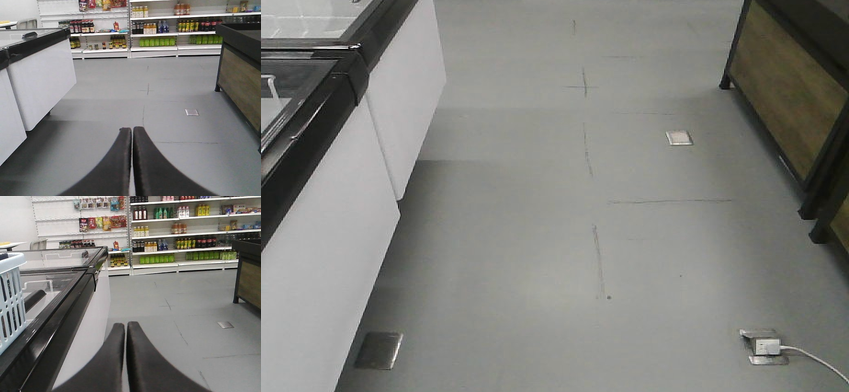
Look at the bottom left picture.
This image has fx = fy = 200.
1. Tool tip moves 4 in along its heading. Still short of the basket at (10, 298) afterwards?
Yes.
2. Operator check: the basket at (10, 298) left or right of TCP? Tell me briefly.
Easy: left.
